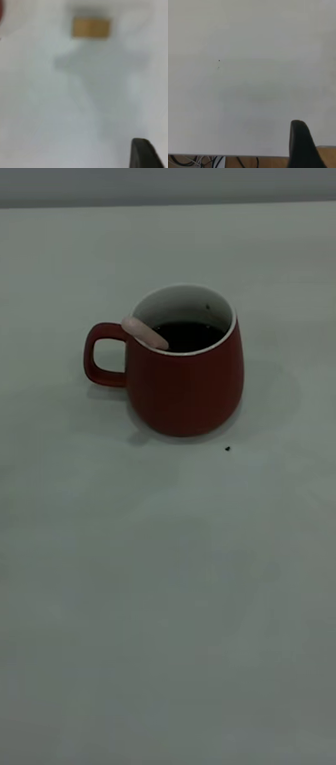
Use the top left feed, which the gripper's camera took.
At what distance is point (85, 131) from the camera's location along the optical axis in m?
0.473

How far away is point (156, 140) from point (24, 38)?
0.313 metres

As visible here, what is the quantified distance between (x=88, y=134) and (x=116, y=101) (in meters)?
0.084

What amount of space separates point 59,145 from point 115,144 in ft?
0.359

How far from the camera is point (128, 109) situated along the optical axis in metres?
0.470

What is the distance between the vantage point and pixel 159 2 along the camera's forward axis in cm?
42.7

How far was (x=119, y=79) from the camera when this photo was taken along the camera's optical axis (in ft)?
1.495

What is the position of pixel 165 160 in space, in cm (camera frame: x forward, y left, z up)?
(49.6, -15.8, -15.0)

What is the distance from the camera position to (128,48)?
443mm

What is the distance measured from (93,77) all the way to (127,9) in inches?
5.10

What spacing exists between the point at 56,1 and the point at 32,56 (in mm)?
101

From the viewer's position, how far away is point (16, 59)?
1.427 feet

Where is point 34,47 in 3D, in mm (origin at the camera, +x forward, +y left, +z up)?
(432, 88, 64)

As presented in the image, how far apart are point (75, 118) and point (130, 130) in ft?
0.355

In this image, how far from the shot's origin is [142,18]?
43.2 cm

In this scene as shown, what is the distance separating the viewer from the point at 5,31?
16.64 inches

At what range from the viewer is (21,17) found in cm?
41.8

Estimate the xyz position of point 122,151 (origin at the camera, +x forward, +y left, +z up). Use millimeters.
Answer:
(486, -74, -132)
